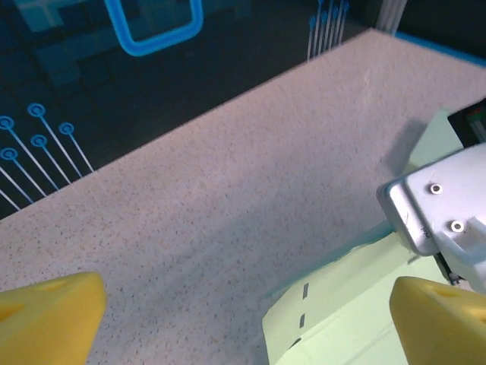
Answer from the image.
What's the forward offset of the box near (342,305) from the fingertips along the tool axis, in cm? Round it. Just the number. 14
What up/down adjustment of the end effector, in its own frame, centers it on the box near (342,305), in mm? down: 164
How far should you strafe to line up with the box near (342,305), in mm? right: 93
